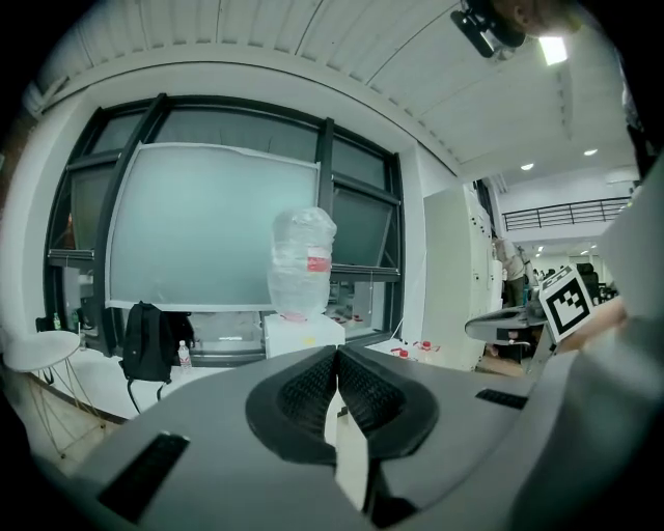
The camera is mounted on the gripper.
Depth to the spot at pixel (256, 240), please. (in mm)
1033 mm
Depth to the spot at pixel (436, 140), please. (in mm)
1534 mm
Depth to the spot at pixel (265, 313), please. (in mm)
1078 mm
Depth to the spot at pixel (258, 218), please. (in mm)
1038 mm
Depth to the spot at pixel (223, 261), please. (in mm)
930 mm
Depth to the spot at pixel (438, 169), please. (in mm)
1625 mm
